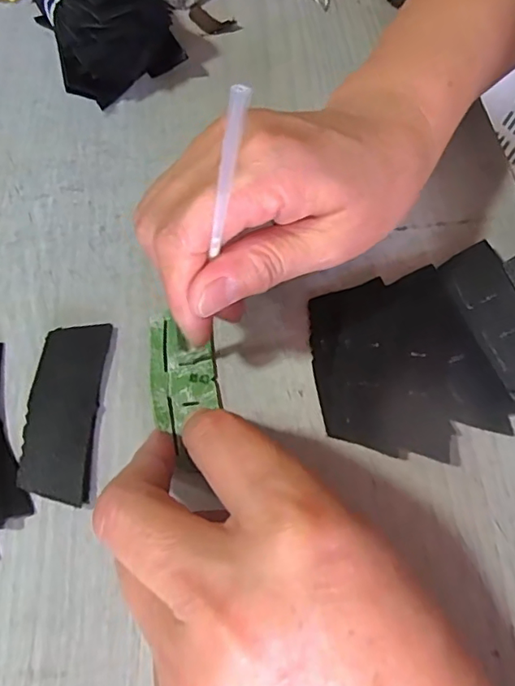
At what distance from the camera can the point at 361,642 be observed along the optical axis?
0.145m

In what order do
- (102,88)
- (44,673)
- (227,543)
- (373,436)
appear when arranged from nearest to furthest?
(227,543), (44,673), (373,436), (102,88)

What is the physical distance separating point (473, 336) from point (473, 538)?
0.084 meters

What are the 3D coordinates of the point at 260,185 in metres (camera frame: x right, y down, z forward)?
(0.001, -0.052, 0.172)

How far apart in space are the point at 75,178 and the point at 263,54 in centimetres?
15.1

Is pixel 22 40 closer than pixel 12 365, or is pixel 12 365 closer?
pixel 12 365

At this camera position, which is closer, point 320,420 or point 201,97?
point 320,420

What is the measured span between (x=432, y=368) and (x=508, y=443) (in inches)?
1.66

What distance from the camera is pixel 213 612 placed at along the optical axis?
0.465ft

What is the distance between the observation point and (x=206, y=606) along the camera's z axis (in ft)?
0.470

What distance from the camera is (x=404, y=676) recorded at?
0.150m

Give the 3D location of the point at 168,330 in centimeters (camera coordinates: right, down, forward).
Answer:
(-4.0, -0.7, 24.0)

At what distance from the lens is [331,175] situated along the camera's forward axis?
0.590ft

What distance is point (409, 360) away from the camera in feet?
0.789

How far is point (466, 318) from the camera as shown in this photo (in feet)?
0.828

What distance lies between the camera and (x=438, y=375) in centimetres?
24.0

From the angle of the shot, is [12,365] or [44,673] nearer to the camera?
[44,673]

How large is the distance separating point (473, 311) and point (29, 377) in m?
0.199

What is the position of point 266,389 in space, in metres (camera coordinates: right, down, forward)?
(0.004, 0.018, 0.237)

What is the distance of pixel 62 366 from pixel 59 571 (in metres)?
0.078

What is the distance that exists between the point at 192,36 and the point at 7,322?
223 millimetres

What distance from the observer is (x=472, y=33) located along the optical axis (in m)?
0.240

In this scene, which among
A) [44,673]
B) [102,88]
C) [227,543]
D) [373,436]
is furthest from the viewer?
[102,88]
